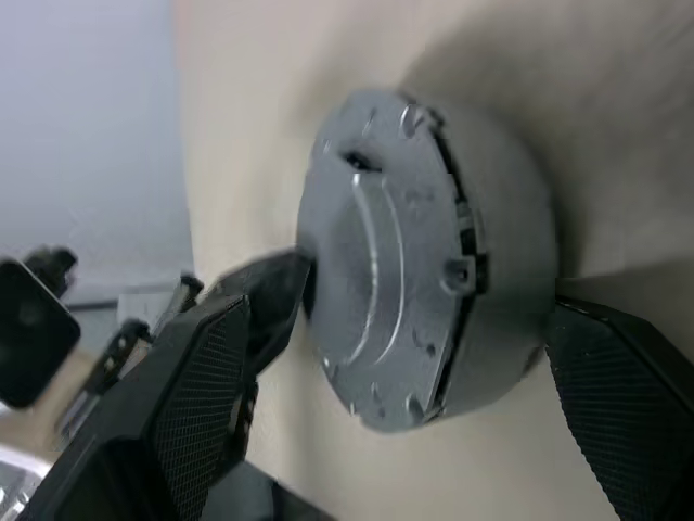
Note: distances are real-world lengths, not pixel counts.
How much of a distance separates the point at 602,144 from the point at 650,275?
0.088ft

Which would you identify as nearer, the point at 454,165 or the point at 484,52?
the point at 454,165

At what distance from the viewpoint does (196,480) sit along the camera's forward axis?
0.07 m

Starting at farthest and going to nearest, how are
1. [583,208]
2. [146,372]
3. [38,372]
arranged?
1. [38,372]
2. [583,208]
3. [146,372]

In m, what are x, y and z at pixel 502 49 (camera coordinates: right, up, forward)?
(0.039, 0.051, 0.102)

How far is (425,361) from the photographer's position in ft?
0.27

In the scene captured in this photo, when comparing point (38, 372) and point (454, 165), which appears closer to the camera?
point (454, 165)

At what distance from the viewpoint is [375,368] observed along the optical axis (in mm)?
102

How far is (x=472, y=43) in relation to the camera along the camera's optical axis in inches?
4.35

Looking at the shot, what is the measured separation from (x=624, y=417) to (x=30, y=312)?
198mm

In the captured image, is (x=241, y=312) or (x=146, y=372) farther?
(x=241, y=312)

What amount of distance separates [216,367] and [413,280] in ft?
0.13

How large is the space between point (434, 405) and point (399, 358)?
12 mm

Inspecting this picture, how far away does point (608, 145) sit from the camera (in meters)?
0.08

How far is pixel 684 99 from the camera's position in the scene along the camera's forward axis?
71 millimetres

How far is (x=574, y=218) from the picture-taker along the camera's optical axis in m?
0.09

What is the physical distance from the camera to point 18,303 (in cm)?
16.6

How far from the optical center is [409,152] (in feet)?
0.28

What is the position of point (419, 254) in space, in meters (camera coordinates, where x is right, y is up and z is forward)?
(0.015, 0.001, 0.083)

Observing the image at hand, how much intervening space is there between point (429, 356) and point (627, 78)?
0.207 ft

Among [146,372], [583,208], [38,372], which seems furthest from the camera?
[38,372]

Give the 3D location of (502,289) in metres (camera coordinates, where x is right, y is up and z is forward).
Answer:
(0.030, -0.005, 0.078)

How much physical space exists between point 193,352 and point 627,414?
0.07m
